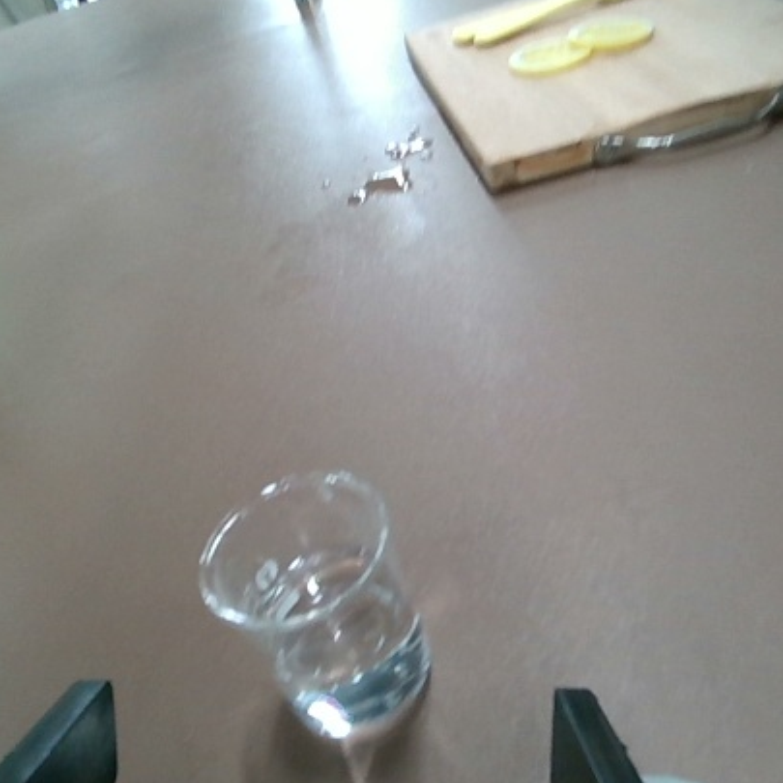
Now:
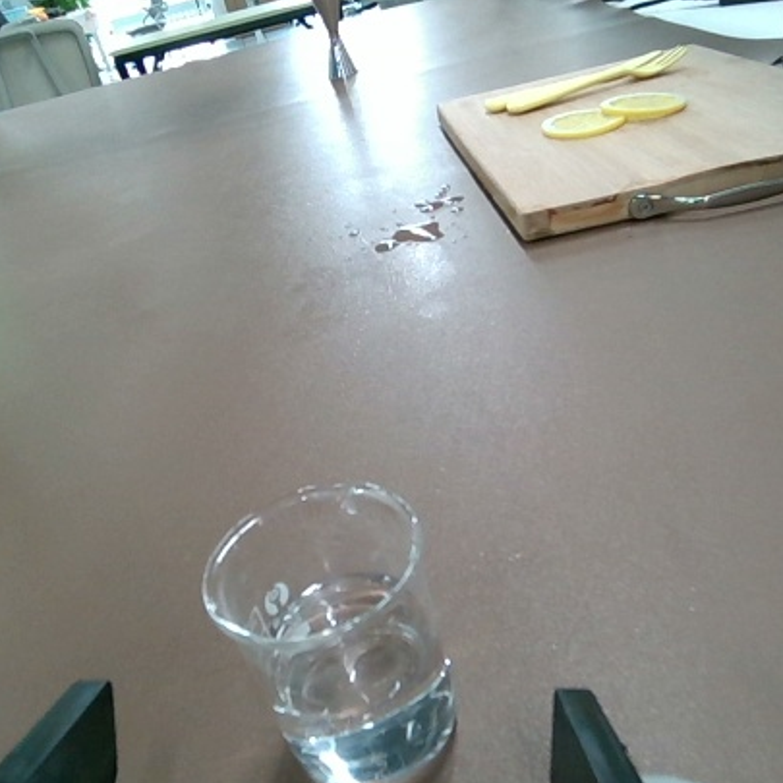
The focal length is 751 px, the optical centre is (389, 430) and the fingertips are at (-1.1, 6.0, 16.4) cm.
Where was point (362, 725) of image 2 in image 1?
[349, 681]
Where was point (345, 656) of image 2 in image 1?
[330, 621]
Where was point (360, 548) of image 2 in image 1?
[336, 528]
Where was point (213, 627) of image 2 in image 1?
[212, 614]
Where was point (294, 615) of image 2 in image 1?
[283, 587]
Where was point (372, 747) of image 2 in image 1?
[358, 696]
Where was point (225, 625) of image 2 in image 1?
[223, 615]
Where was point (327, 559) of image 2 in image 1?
[307, 536]
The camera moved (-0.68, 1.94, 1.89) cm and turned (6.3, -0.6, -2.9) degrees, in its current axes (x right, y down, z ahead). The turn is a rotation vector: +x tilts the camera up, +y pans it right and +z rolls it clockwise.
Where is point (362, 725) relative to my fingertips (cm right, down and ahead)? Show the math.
Same point in image 1: (349, 681)
Lens distortion: small
Without the rotation = (349, 681) rotated by (-6.3, 0.6, 2.9) degrees = (340, 774)
Disparity in y = 774 − 725 = 49 px
Pixels from centre = 774 − 430 = 344 px
Depth = (focal length × move down − pixels from centre × move ahead) ÷ disparity = (751 × 1.94 − 344 × 1.89) ÷ 49 = (1456.94 − 650.16) ÷ 49 = 806.78 ÷ 49 = 16.5 cm
Right of the camera = (x − centre x) × depth ÷ focal length = (362 − 389) × 16.5 ÷ 751 = -0.6 cm
Down from the camera = (y − centre y) × depth ÷ focal length = (725 − 430) × 16.5 ÷ 751 = 6.5 cm
Offset = (right, down, depth) − fingertips = (-0.6, 6.5, 16.5) − (-1.1, 6.0, 16.4) = (0.5, 0.5, 0.1) cm
Between the fingers? yes
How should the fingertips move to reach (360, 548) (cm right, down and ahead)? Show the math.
Same point in image 1: (336, 528)
Lens distortion: small
Without the rotation = (336, 528) rotated by (-6.3, 0.6, 2.9) degrees = (336, 611)
Disparity in y = 611 − 548 = 63 px
Pixels from centre = 611 − 430 = 181 px
Depth = (focal length × move down − pixels from centre × move ahead) ÷ disparity = (751 × 1.94 − 181 × 1.89) ÷ 63 = (1456.94 − 342.09) ÷ 63 = 1114.85 ÷ 63 = 17.7 cm
Right of the camera = (x − centre x) × depth ÷ focal length = (360 − 389) × 17.7 ÷ 751 = -0.7 cm
Down from the camera = (y − centre y) × depth ÷ focal length = (548 − 430) × 17.7 ÷ 751 = 2.8 cm
Offset = (right, down, depth) − fingertips = (-0.7, 2.8, 17.7) − (-1.1, 6.0, 16.4) = (0.4, -3.2, 1.3) cm
Between the fingers? no
